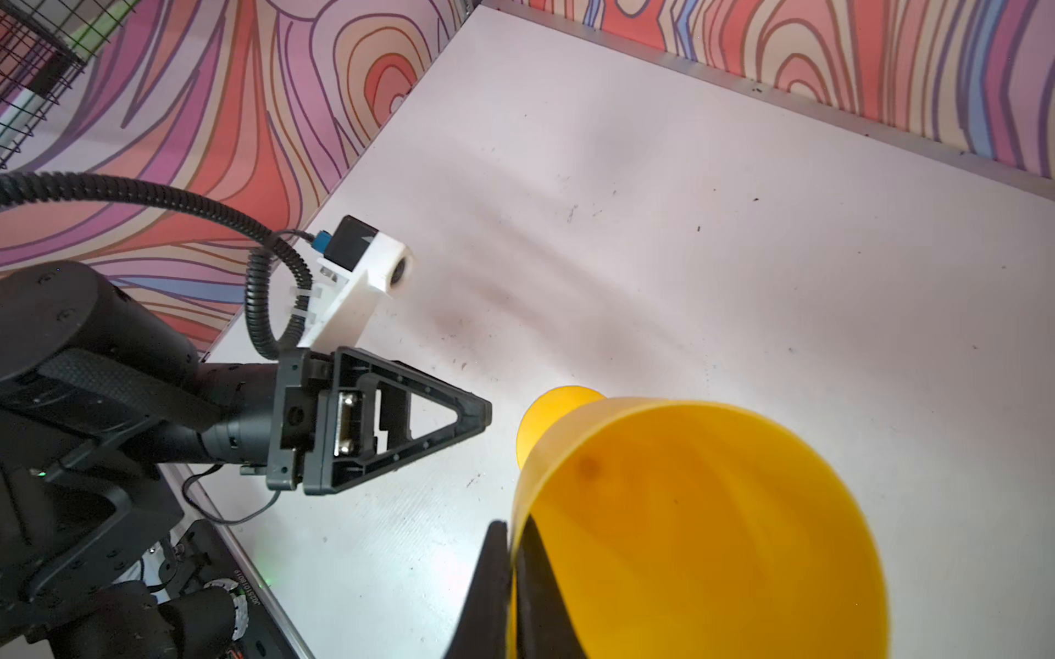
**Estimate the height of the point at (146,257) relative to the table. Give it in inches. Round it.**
Around 3 inches.

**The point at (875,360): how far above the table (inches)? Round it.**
Around 0 inches.

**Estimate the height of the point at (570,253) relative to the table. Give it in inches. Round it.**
Around 0 inches.

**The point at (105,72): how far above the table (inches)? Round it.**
Around 8 inches.

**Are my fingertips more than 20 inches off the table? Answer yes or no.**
No.

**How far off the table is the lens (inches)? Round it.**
Around 15 inches.

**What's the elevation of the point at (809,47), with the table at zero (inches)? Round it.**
Around 1 inch.

